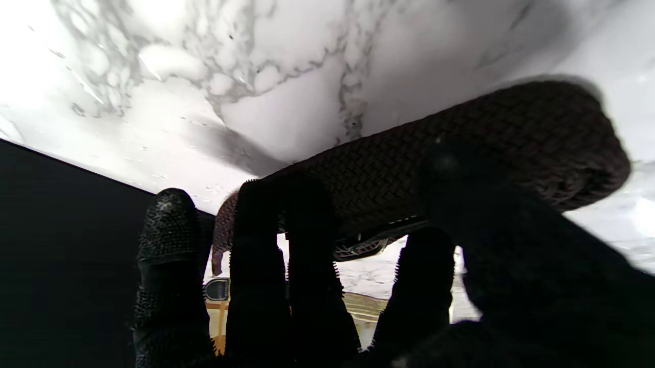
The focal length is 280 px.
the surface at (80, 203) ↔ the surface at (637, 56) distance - 9.6 inches
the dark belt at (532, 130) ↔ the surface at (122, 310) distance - 8.2 inches
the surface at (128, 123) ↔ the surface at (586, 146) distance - 6.7 inches
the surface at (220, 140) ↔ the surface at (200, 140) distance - 0.4 inches
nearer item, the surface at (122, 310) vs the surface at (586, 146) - The surface at (586, 146)
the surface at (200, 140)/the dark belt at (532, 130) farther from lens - The surface at (200, 140)
